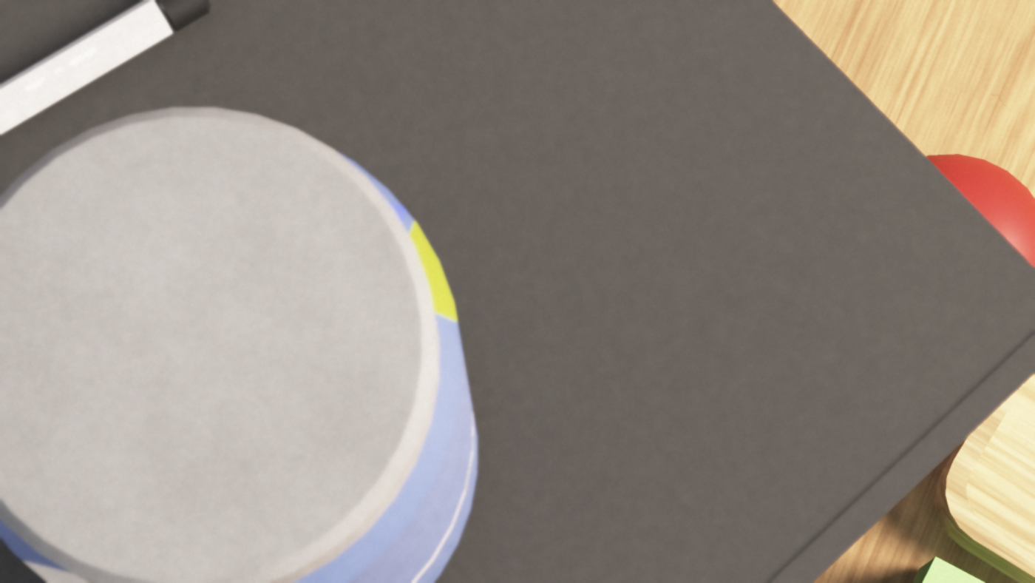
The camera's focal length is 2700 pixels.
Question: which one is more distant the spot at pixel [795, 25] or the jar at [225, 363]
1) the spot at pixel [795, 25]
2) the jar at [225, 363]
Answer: 1

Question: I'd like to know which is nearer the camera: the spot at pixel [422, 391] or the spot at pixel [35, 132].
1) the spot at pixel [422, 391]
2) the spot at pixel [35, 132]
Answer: 1

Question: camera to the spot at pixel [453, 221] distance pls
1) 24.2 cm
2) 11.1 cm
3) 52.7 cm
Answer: 3

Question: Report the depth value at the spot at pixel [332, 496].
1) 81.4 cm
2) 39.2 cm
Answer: 2

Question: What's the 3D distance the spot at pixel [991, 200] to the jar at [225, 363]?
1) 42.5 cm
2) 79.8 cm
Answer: 1

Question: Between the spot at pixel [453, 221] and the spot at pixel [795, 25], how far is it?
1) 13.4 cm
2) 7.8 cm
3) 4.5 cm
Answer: 2

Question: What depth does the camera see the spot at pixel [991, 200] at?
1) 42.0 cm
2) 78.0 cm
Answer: 2

